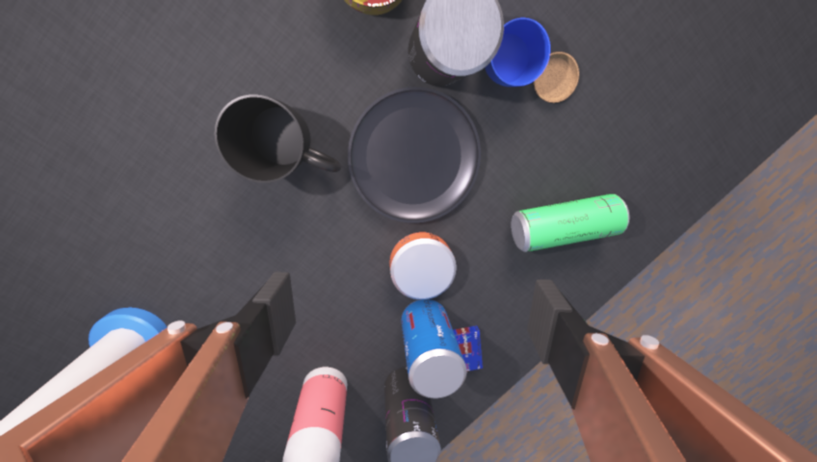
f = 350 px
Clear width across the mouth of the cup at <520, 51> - 2.4 inches
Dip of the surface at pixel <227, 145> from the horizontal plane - 88 deg
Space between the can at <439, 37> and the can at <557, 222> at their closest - 6.9 inches
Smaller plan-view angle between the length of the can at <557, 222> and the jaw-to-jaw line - 10 deg
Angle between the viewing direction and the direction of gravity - 19 deg
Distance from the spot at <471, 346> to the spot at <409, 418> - 5.3 inches
